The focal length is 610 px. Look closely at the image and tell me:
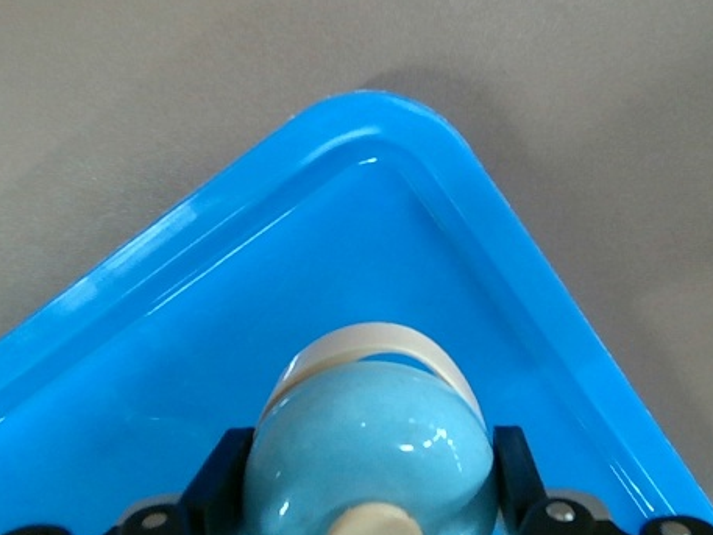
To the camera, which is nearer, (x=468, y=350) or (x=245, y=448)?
(x=245, y=448)

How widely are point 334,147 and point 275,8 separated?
5.8 cm

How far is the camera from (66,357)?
9.22 inches

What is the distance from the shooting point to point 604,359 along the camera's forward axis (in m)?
0.198

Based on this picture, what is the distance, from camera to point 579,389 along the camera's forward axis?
0.204 meters

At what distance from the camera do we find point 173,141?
0.220 meters

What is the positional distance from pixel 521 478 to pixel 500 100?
130mm

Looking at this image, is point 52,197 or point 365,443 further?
point 52,197

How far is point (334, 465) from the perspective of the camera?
12.0cm

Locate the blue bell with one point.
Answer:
(365,488)

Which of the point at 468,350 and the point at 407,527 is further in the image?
the point at 468,350

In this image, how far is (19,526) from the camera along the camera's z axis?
0.277 m

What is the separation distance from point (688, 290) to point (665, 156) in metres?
0.053

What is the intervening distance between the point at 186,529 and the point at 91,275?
0.367 feet

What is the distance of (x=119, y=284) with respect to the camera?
0.670 ft

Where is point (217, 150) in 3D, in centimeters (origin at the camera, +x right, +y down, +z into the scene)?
(-4.9, -4.2, 22.0)

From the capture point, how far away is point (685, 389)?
23.3 centimetres

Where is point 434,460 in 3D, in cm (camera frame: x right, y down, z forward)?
(1.6, 3.8, 12.1)
